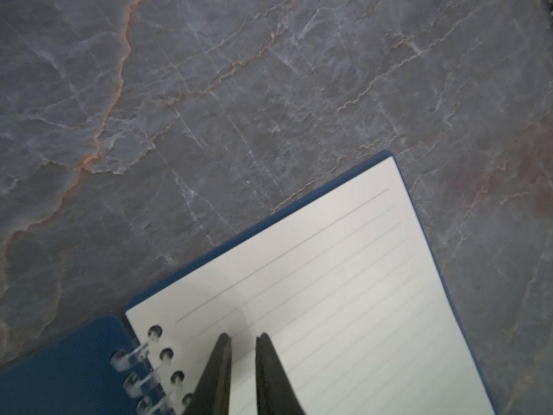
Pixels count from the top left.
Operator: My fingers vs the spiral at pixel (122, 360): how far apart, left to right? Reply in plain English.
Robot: The left/right gap between the gripper fingers and the spiral at pixel (122, 360) measures 4.7 centimetres left.
